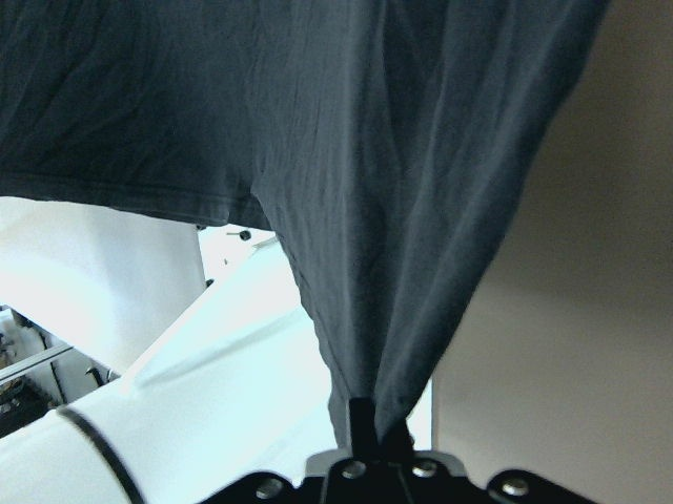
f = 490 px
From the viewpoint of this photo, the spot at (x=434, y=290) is 179mm away.
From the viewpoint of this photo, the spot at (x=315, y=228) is 228mm away.
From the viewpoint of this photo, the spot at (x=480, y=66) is 194mm away.
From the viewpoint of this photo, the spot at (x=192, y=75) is 311mm away.
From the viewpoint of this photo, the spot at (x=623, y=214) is 242mm away.
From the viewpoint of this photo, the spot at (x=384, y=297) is 190mm away.
